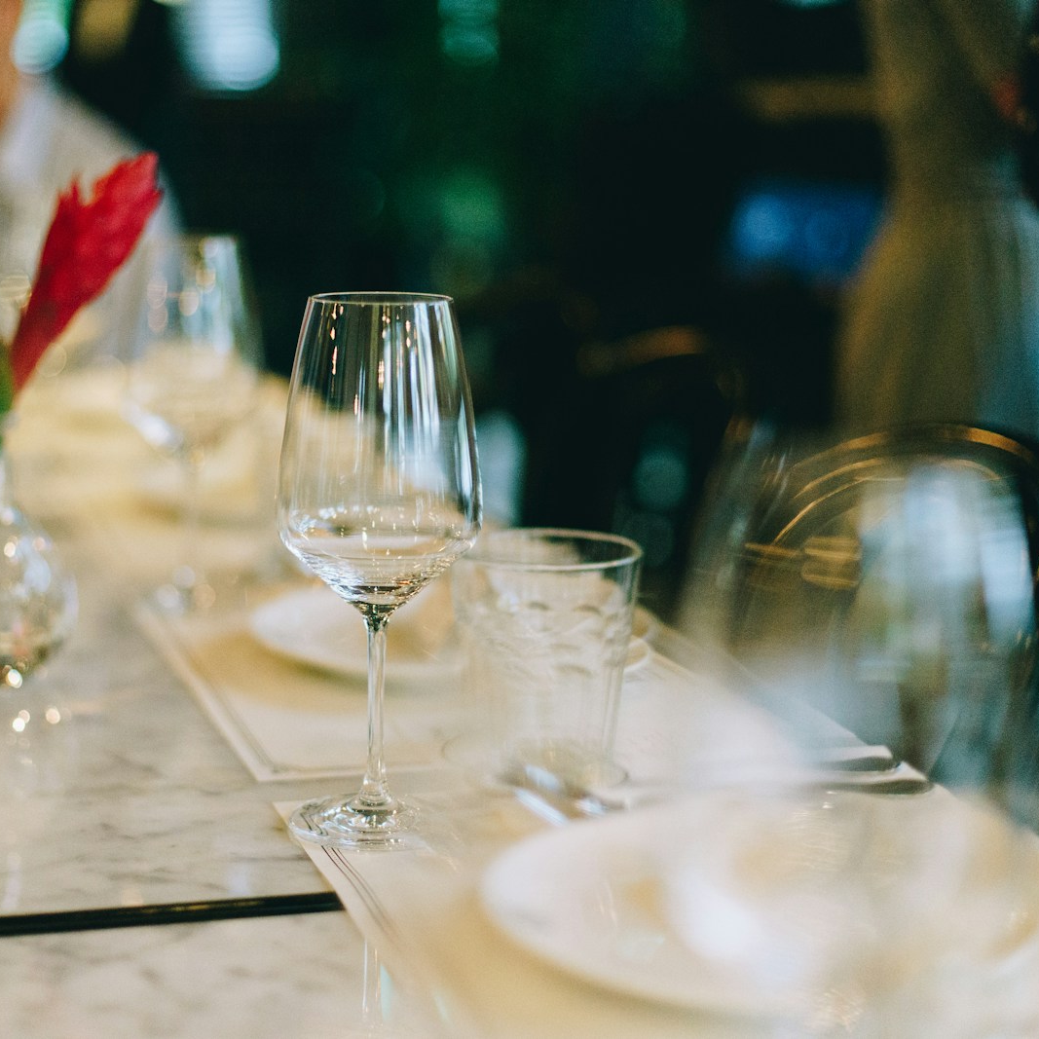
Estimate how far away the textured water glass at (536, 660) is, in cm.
85.8
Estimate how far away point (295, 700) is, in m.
1.006
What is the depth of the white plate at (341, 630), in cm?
113.2
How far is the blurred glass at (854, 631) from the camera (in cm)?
84.9
